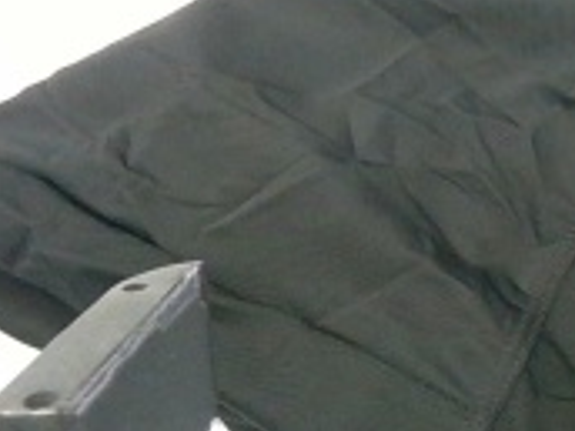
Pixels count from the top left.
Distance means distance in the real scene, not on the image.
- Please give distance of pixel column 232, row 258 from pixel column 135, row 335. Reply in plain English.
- Going straight from pixel column 232, row 258 to pixel column 135, row 335 covers 0.083 metres.
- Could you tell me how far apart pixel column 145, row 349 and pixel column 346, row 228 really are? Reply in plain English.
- The Euclidean distance from pixel column 145, row 349 to pixel column 346, row 228 measures 0.091 metres.
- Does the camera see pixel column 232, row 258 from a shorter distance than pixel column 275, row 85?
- yes
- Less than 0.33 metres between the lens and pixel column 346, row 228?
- yes
